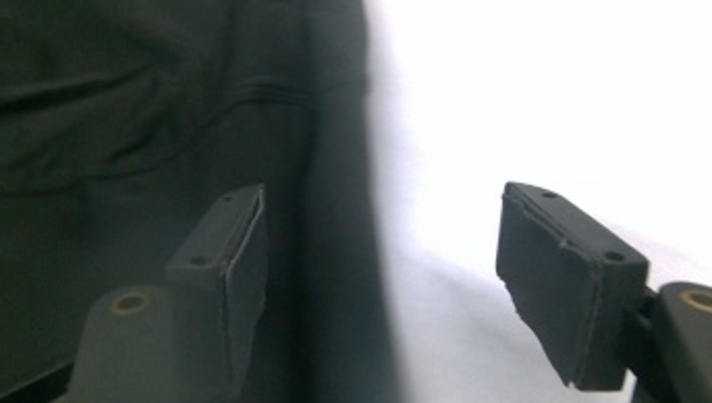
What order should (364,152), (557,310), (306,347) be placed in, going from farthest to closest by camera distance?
(364,152)
(306,347)
(557,310)

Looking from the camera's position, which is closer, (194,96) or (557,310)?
(557,310)

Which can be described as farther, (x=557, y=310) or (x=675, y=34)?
(x=675, y=34)

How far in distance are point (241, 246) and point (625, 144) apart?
0.14 metres

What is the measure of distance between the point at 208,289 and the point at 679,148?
154 millimetres

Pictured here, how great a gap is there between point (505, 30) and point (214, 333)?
0.548 ft

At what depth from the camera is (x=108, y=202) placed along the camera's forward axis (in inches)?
6.31

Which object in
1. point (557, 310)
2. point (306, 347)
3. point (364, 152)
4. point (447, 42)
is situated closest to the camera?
point (557, 310)

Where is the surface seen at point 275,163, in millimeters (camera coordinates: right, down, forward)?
(-28, -13, 156)

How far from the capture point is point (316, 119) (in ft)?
0.54

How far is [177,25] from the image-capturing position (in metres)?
0.20

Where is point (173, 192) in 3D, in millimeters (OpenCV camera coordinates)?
(-66, -3, 161)

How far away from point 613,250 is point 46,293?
15.8 cm

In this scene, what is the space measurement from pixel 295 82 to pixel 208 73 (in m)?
0.04

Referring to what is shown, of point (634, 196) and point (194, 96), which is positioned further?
point (194, 96)

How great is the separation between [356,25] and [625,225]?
12.1 centimetres

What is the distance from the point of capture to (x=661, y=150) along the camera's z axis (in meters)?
0.15

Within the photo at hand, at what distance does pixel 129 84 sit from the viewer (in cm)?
18.8

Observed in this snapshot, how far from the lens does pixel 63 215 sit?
0.16 m

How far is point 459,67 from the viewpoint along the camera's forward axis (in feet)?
0.57

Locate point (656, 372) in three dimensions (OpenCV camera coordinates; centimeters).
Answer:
(4.2, 2.4, 6.4)

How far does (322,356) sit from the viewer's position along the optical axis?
0.385 ft

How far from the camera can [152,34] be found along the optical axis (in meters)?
0.20
